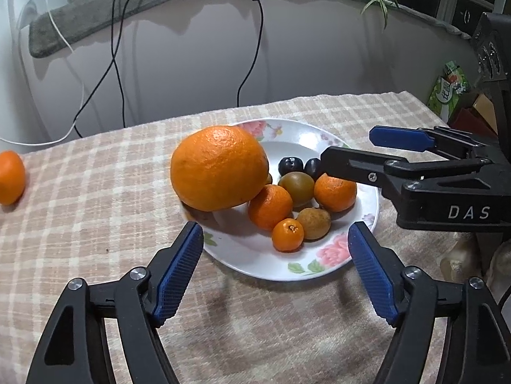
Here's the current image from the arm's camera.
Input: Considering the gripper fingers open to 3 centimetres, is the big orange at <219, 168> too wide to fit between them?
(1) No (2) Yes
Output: (2) Yes
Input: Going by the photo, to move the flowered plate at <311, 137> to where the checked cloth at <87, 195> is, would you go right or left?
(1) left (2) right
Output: (1) left
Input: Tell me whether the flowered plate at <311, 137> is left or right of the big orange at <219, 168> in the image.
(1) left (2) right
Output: (2) right
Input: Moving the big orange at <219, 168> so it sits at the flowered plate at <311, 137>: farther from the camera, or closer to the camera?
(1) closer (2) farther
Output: (2) farther
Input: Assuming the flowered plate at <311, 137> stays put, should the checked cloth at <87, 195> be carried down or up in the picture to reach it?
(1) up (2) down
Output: (1) up
